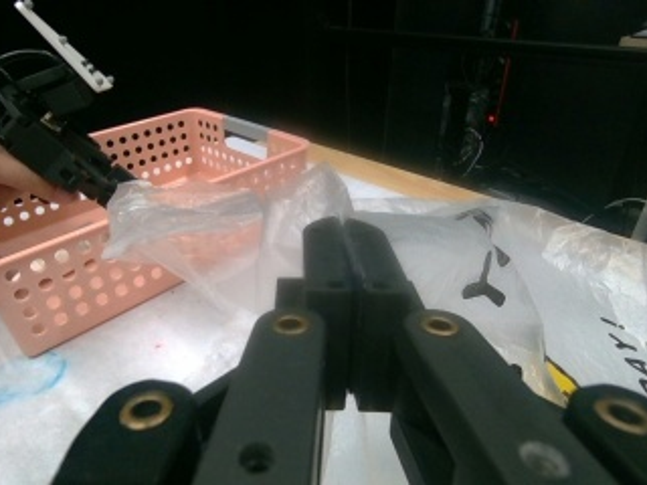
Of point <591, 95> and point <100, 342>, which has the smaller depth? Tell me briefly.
It's point <100, 342>.

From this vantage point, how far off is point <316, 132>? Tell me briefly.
Close to 1.46 m.

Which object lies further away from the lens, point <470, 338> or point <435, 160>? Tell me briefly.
Point <435, 160> is further.

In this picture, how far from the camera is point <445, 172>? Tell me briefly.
The depth is 1.90 m.

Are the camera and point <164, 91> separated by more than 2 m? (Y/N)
N.

